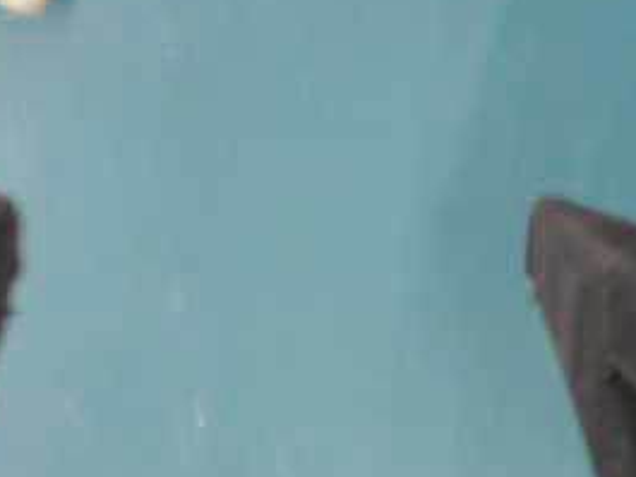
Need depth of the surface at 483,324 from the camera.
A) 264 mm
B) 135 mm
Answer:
A
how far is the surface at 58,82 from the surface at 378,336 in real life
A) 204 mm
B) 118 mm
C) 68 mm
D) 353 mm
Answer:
C
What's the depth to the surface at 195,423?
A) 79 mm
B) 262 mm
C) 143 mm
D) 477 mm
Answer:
B
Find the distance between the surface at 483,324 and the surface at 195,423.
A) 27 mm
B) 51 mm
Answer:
B
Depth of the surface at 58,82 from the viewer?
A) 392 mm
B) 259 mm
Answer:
B
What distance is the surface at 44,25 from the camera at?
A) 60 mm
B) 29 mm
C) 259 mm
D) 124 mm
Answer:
C
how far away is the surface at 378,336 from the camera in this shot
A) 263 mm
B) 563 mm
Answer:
A
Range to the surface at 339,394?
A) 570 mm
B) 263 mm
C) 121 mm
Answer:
B
